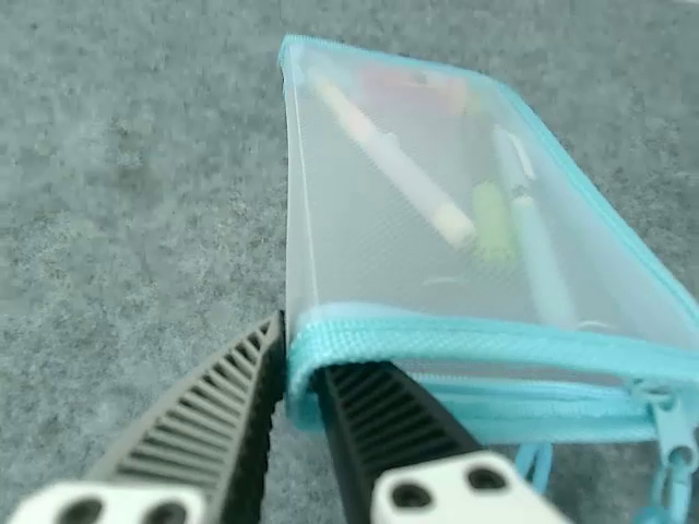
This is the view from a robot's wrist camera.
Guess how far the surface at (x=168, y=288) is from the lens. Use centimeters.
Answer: 19.5 centimeters
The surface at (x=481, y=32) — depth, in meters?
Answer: 0.314 meters
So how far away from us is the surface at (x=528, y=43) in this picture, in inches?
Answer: 12.6 inches
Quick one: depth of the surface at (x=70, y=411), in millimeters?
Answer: 172 millimeters
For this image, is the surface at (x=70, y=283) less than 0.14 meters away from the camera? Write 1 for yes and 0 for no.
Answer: 0
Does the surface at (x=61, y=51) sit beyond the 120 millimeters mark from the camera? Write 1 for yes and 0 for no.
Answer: 1
